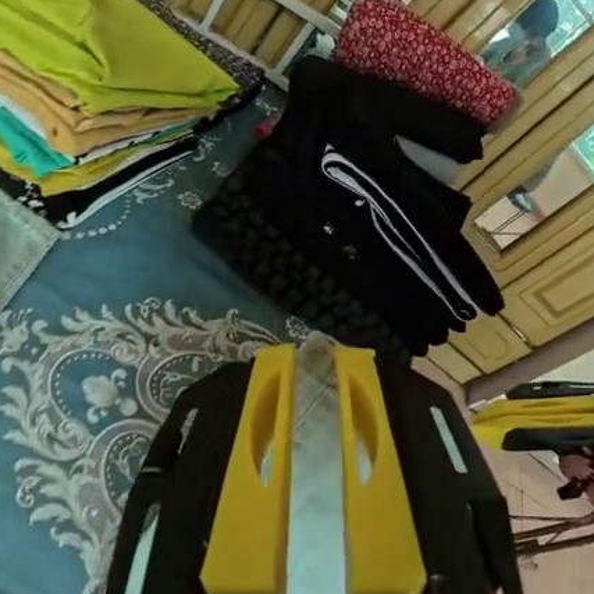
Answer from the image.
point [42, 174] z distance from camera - 0.627m
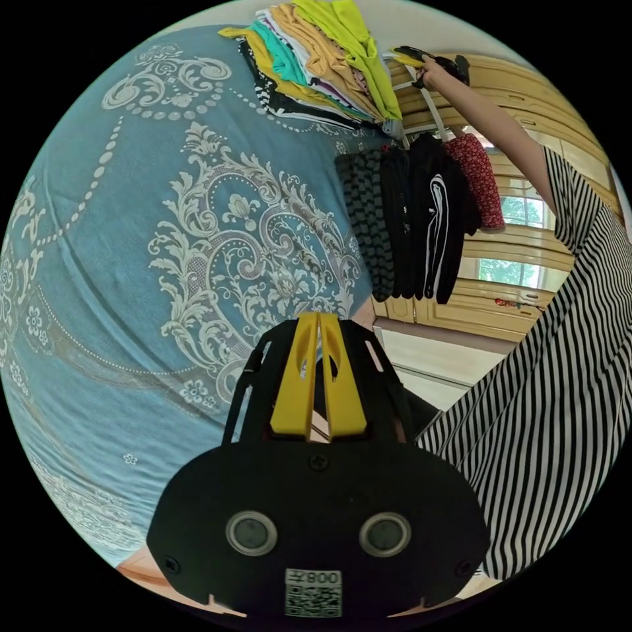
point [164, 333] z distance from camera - 0.298m
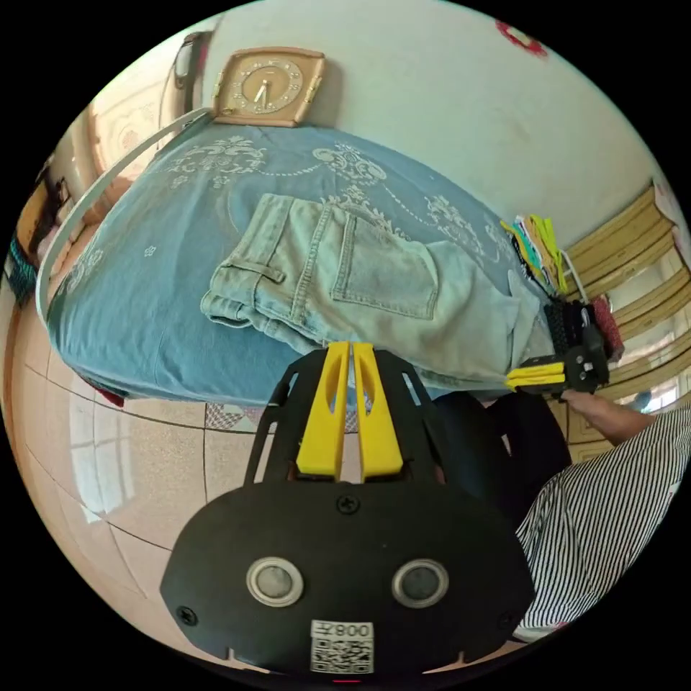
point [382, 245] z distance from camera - 0.573m
